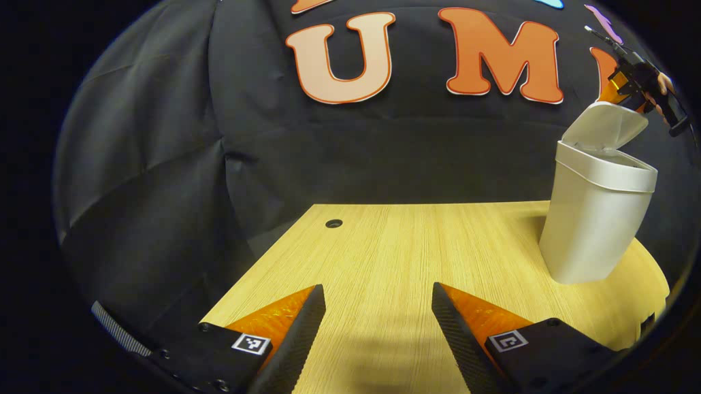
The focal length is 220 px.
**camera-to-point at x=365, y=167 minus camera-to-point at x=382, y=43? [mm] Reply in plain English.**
That's about 215mm.

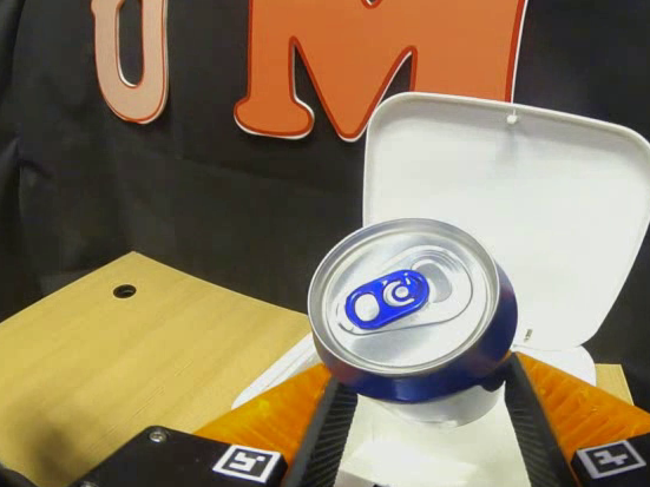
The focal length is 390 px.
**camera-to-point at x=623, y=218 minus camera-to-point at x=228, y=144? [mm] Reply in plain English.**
That's about -320mm.

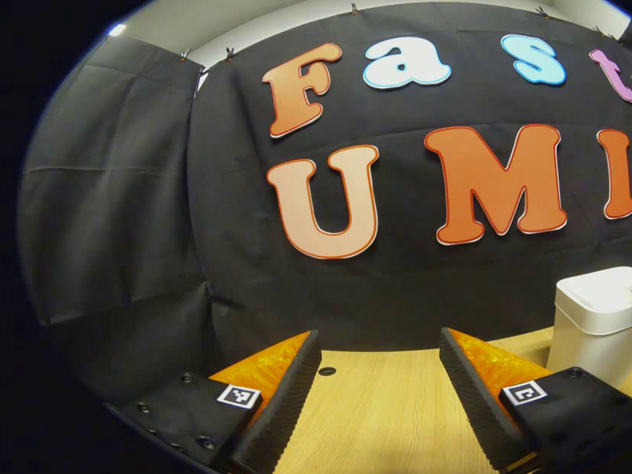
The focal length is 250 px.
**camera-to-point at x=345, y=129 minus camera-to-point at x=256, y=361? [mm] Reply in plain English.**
That's about 433mm.

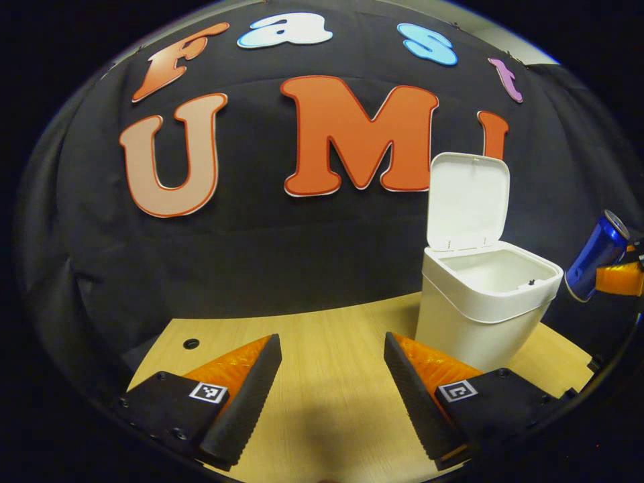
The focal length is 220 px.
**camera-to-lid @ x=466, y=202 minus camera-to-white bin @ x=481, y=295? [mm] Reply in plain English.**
That's about 153mm.

